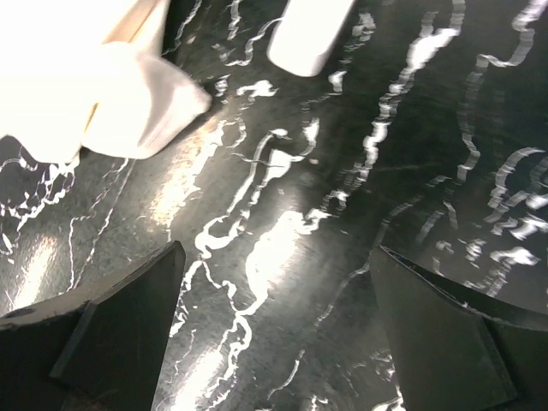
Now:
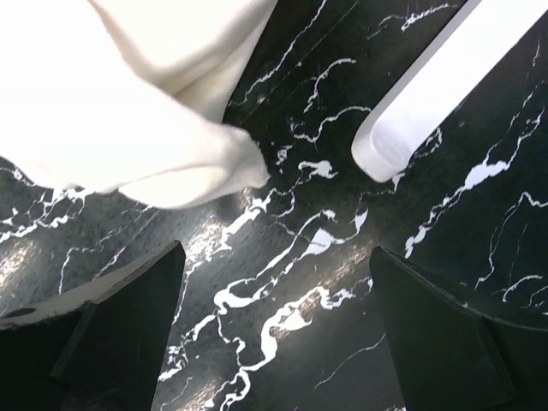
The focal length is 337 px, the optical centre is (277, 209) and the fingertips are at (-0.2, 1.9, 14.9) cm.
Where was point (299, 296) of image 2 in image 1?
[273, 225]
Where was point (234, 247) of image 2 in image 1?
[202, 187]
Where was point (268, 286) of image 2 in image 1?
[242, 220]
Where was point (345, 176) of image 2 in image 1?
[285, 90]
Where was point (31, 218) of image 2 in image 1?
[39, 198]
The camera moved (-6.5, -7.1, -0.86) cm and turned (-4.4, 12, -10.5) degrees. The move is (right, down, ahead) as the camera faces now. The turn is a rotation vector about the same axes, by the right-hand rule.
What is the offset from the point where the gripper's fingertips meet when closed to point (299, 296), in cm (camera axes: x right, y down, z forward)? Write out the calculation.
Same point in image 1: (273, 225)
Lens distortion: small
Corrected for the turn = (273, 225) rotated by (4.4, -12, 10.5) degrees = (201, 192)
Parallax in y = 192 - 296 = -104 px
Pixels from centre = 192 - 209 = -17 px
Depth = (focal length * move down - pixels from centre * move ahead) / parallax = (337 * (-7.1) - (-17) * (-0.86)) / (-104) = (-2392.7 - 14.62) / (-104) = -2407.32 / (-104) = 23.1 cm
Right of the camera = (x - centre x) * depth / focal length = (299 - 277) * 23.1 / 337 = 1.5 cm
Down from the camera = (y - centre y) * depth / focal length = (296 - 209) * 23.1 / 337 = 6.0 cm
Offset = (right, down, depth) - fingertips = (1.5, 6.0, 23.1) - (-0.2, 1.9, 14.9) = (1.7, 4.1, 8.2) cm
Is that point where the fingertips would close? no
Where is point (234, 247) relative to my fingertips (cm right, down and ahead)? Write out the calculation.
Same point in image 1: (202, 187)
Lens distortion: small
Corrected for the turn = (202, 187) rotated by (4.4, -12, 10.5) degrees = (131, 137)
Parallax in y = 137 - 247 = -110 px
Pixels from centre = 137 - 209 = -72 px
Depth = (focal length * move down - pixels from centre * move ahead) / parallax = (337 * (-7.1) - (-72) * (-0.86)) / (-110) = (-2392.7 - 61.92) / (-110) = -2454.62 / (-110) = 22.3 cm
Right of the camera = (x - centre x) * depth / focal length = (234 - 277) * 22.3 / 337 = -2.8 cm
Down from the camera = (y - centre y) * depth / focal length = (247 - 209) * 22.3 / 337 = 2.5 cm
Offset = (right, down, depth) - fingertips = (-2.8, 2.5, 22.3) - (-0.2, 1.9, 14.9) = (-2.6, 0.6, 7.4) cm
Is that point where the fingertips would close? no
